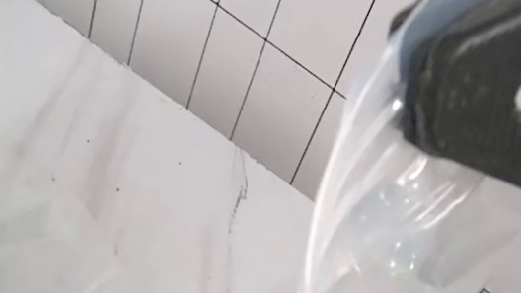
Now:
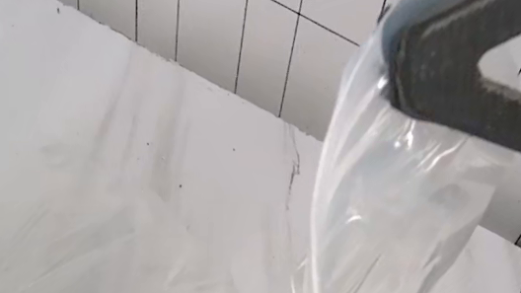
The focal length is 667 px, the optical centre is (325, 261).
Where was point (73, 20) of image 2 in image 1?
[25, 5]
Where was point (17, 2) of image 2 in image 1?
out of view
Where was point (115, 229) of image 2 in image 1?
[41, 223]
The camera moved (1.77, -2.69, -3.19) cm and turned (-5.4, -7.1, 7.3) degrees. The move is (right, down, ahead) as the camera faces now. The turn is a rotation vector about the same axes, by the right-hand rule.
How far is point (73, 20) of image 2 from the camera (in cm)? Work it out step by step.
In image 1: (25, 5)
Lens distortion: small, but non-square pixels can throw off triangulation
Estimated depth ≈ 70.4 cm
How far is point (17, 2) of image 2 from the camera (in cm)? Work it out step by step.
In image 1: out of view, so can't triangulate
Estimated depth ≈ 70.0 cm
